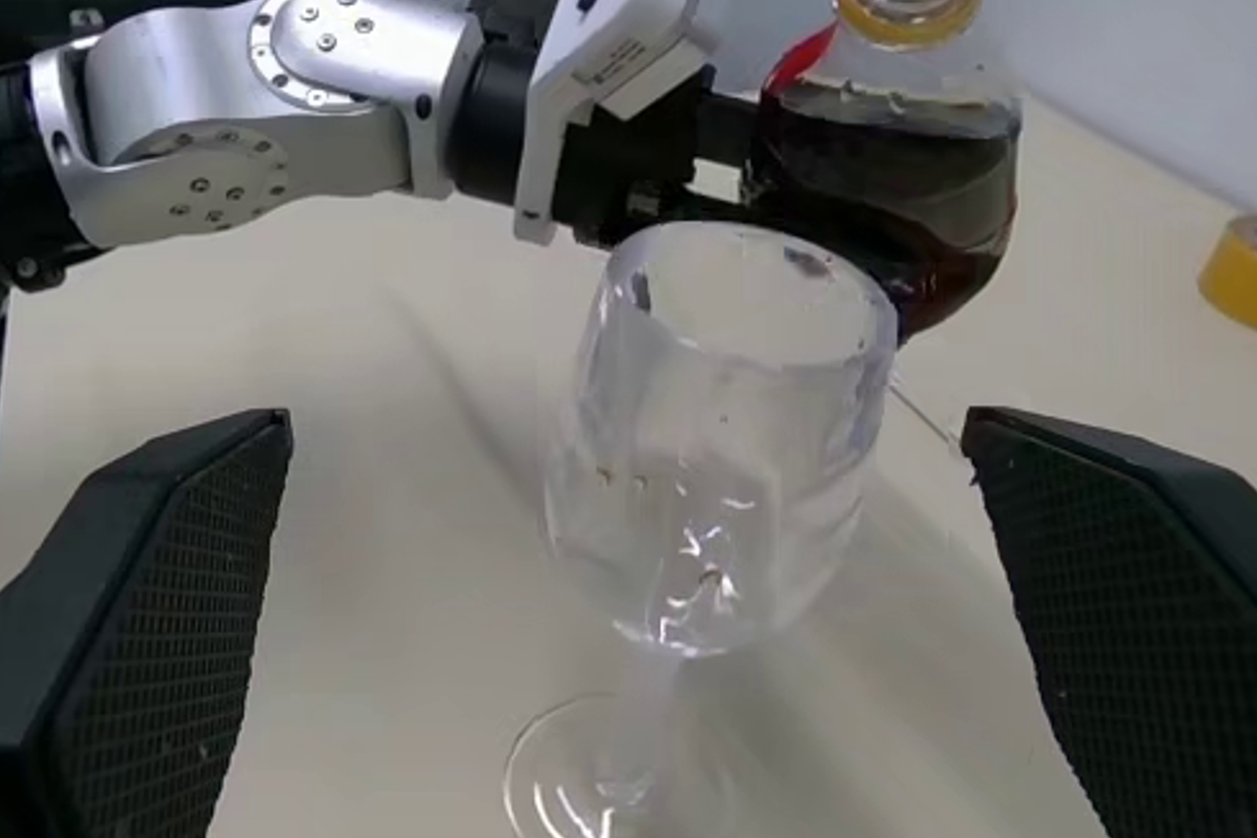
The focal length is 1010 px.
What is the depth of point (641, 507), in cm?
20.3
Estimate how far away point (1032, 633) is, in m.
0.092
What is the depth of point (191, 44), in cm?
29.1
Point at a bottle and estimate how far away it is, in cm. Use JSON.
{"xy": [882, 150], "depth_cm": 24.7}
